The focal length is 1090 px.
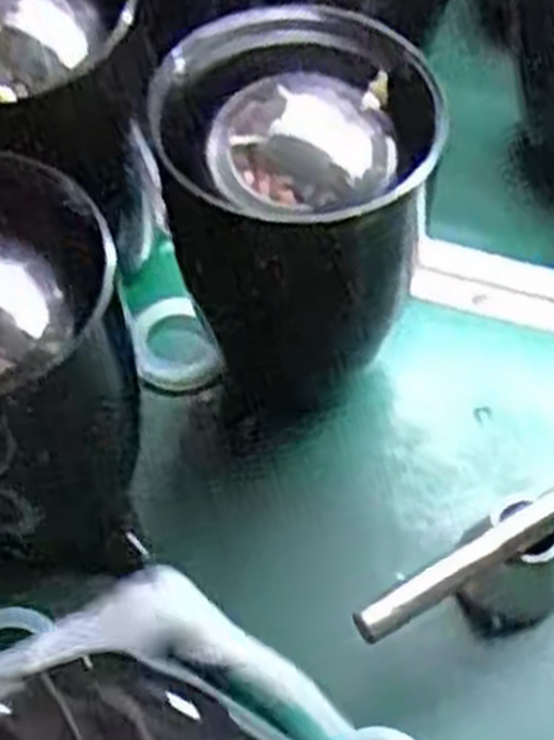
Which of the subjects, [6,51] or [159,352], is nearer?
[6,51]

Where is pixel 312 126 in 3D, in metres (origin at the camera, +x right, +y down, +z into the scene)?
(0.017, -0.108, 0.510)

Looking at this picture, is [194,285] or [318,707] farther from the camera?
[194,285]

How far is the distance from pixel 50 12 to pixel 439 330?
0.870 feet

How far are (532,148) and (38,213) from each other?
37.9cm

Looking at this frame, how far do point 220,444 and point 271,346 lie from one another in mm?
67

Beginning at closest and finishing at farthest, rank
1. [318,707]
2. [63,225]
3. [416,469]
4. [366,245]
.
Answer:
1. [318,707]
2. [63,225]
3. [366,245]
4. [416,469]

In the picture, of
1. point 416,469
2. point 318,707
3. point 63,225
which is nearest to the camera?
point 318,707

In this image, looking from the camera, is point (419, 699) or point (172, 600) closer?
point (172, 600)

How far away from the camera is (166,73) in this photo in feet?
1.651

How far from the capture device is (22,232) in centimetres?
47.3

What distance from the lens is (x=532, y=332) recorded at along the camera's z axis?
66.1 centimetres

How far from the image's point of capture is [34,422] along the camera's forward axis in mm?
511

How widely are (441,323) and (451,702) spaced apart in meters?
0.226

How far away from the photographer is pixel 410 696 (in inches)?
21.52

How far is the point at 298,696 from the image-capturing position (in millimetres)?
301

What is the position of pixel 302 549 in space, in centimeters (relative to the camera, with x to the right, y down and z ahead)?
(1.4, 9.8, 58.9)

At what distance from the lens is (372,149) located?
20.44 inches

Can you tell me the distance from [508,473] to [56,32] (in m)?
0.322

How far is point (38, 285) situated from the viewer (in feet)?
1.554

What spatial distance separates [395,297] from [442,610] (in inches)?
6.53

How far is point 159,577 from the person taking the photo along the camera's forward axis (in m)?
0.317

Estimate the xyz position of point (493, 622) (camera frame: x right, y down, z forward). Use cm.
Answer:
(11.3, 13.1, 55.3)
